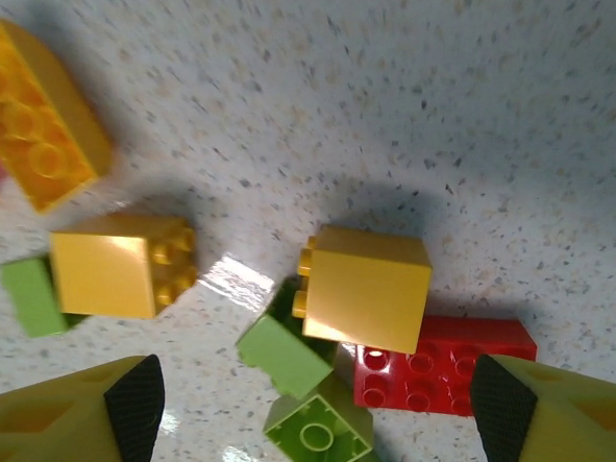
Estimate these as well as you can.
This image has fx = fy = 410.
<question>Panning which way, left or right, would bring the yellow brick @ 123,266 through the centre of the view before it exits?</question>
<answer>left</answer>
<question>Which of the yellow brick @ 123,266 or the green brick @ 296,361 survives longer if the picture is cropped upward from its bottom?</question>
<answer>the yellow brick</answer>
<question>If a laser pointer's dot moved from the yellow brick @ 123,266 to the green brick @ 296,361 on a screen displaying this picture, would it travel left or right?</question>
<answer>right</answer>
